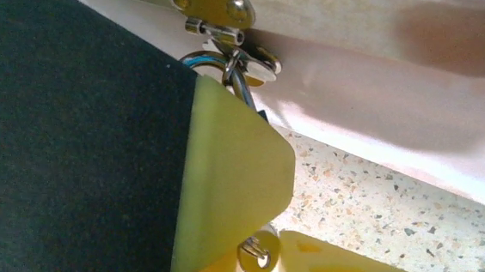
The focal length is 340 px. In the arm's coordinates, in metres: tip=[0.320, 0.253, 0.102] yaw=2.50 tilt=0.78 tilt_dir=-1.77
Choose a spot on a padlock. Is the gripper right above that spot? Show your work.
Padlock: at (242, 87)
Spot straight below the gripper: (259, 247)
Gap right in the picture: about -0.001 m
Gap up in the picture: about 0.044 m
Picture right, in the arm's axes = (cos(yaw), sin(yaw)) = (cos(2.50), sin(2.50)) = (-0.801, 0.598)
Picture up, in the arm's axes = (-sin(yaw), cos(yaw)) = (-0.598, -0.801)
Move = gap right * picture right + gap up * picture up = -0.001 * (-0.801, 0.598) + 0.044 * (-0.598, -0.801) = (-0.026, -0.036) m
Target = tip + move = (0.320, 0.253) + (-0.026, -0.036) = (0.294, 0.217) m
Length of the move = sqrt((-0.026)^2 + (-0.036)^2) = 0.044 m
Lined up (within 0.02 m)? 0.044 >= 0.02, so no
